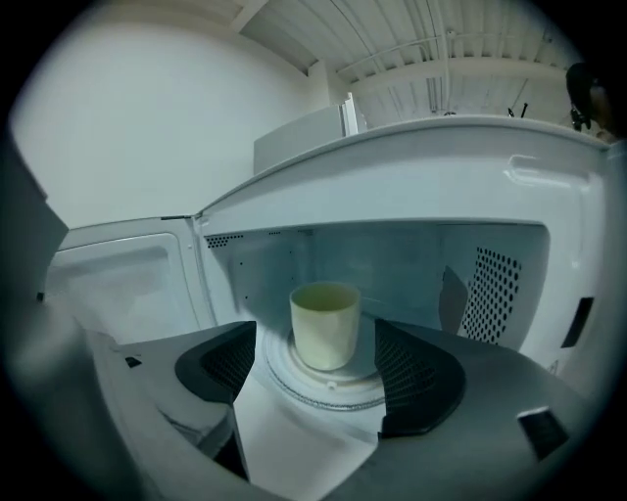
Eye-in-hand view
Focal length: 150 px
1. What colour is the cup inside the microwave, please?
Pale yellow
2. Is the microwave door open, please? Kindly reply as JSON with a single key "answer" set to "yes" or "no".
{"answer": "yes"}
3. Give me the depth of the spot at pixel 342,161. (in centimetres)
Approximately 5.3 cm
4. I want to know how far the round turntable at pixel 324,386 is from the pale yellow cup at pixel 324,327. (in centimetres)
Approximately 8.7 cm
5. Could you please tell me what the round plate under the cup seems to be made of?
Clear glass
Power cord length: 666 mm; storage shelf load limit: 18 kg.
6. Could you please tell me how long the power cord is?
The power cord is 666 mm long.
